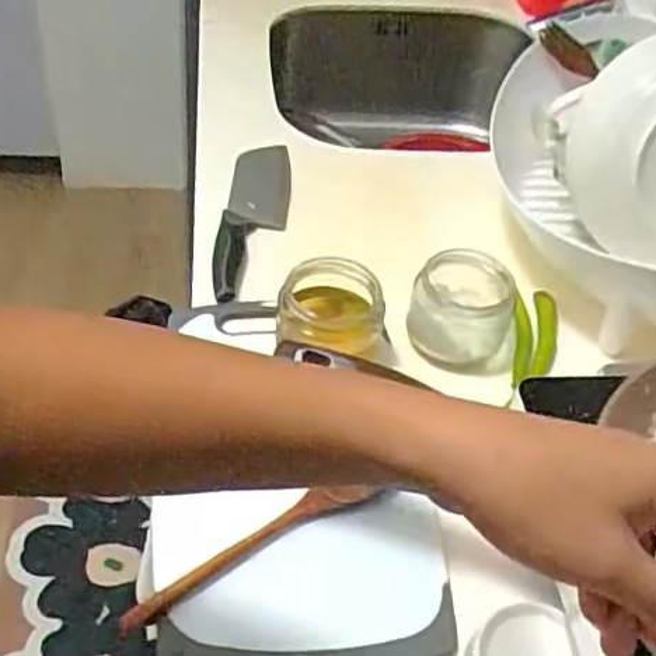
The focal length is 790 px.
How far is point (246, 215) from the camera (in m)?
0.794
